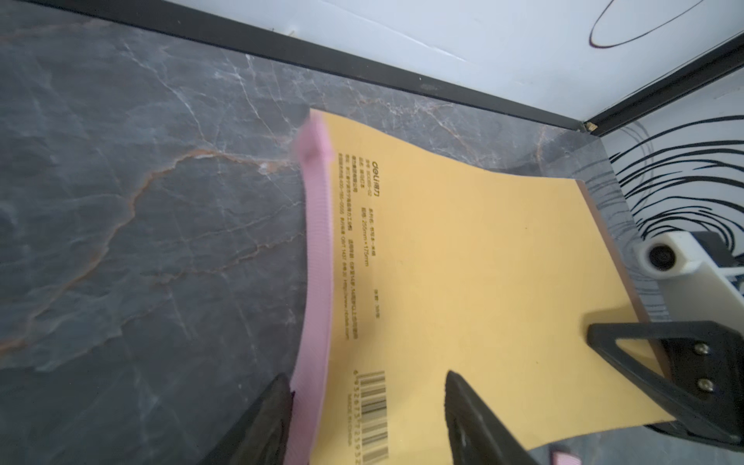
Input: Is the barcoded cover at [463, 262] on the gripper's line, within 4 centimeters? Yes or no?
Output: No.
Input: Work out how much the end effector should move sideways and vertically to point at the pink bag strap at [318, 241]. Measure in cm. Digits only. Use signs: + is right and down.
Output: (-2.3, -3.0)
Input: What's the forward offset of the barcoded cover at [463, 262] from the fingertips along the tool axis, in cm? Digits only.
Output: 7.8
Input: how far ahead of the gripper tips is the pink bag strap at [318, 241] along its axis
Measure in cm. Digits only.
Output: 4.8
